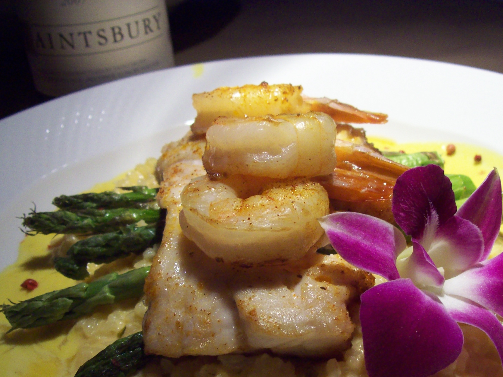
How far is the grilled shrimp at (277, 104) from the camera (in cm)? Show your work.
Edge pixels: (193, 124), (386, 114)
True size ≈ 7.2 cm
Apparent size = √((386 − 193)² + (124 − 114)²) = 193 px
Focal length ≈ 630 px
Depth = focal length × true size ÷ apparent size = 630 × 7.2 ÷ 193 = 23.5 cm
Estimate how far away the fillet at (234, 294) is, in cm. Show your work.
Edge pixels: (146, 278), (374, 278)
True size ≈ 7.4 cm
Apparent size = 374 − 146 = 228 px
Depth = focal length × true size ÷ apparent size = 630 × 7.4 ÷ 228 = 20.4 cm
